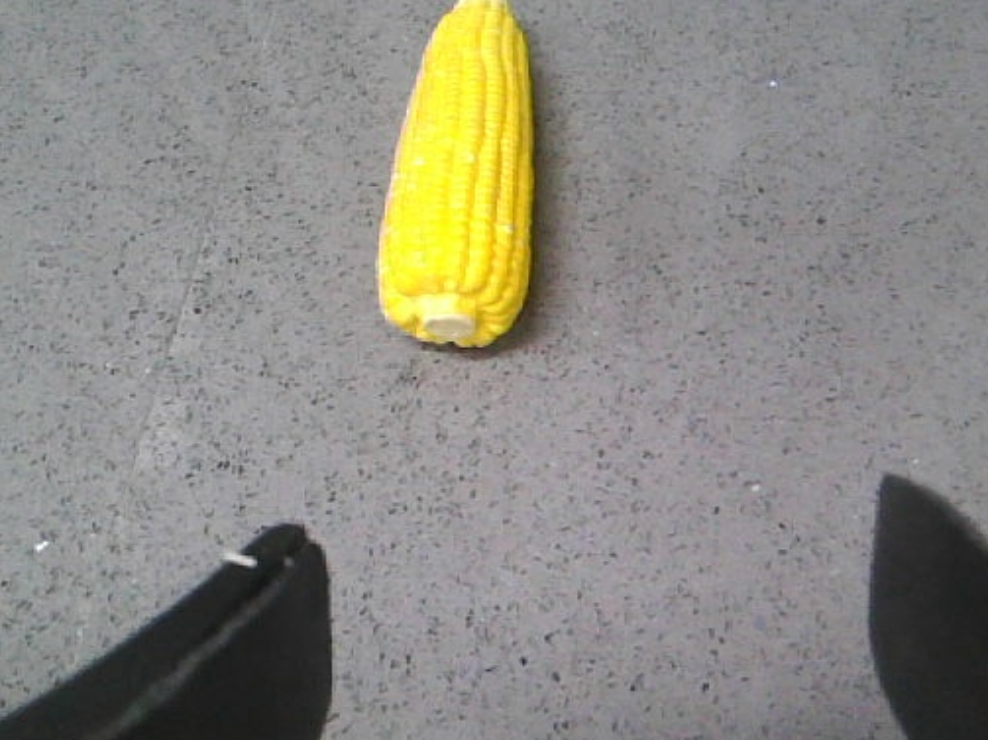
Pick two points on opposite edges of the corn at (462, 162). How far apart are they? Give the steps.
Actual size ≈ 4.8 cm
Edges: (395, 160), (531, 165)
Apparent size = √((531 − 395)² + (165 − 160)²) = 136 px
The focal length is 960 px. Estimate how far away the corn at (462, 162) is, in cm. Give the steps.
Distance from the camera = focal length × actual size ÷ apparent size = 960 × 4.8 ÷ 136 = 33.9 cm
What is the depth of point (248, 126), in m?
0.406
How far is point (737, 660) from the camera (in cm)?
27.7
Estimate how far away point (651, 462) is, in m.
0.314
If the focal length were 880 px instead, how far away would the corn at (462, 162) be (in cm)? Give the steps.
Distance from the camera = focal length × actual size ÷ apparent size = 880 × 4.8 ÷ 136 = 31.1 cm
